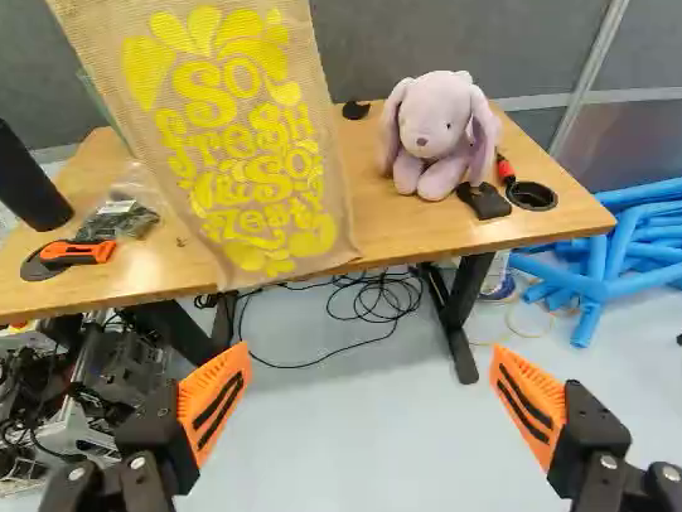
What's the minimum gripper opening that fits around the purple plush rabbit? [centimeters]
19 cm
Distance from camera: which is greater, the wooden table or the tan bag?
The wooden table
